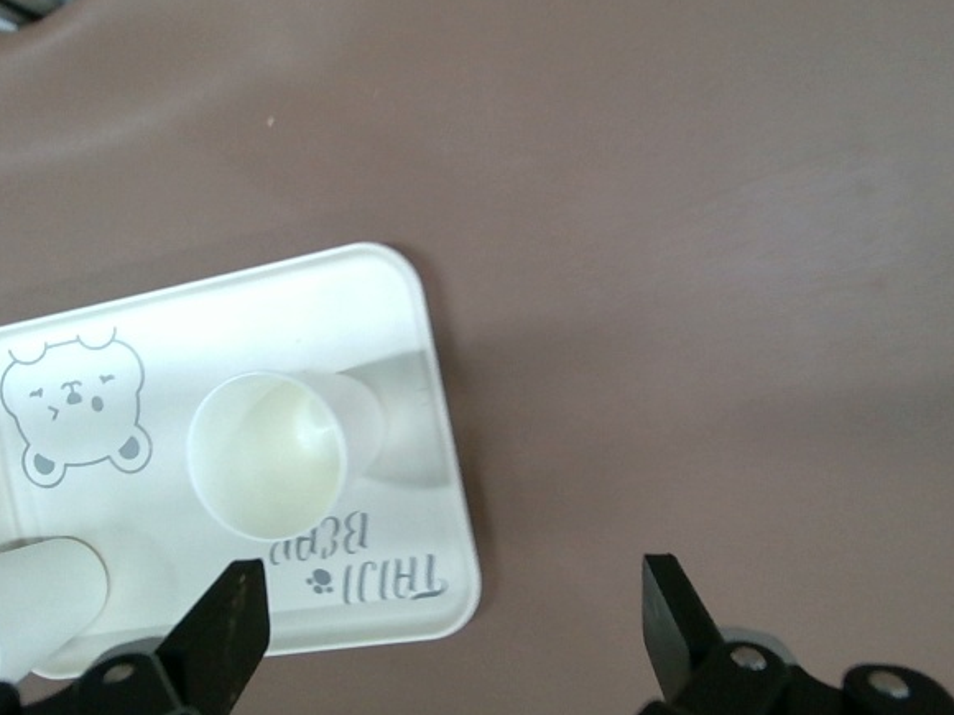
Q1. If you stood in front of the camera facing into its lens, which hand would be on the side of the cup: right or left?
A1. right

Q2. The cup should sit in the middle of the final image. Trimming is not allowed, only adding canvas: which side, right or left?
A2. left

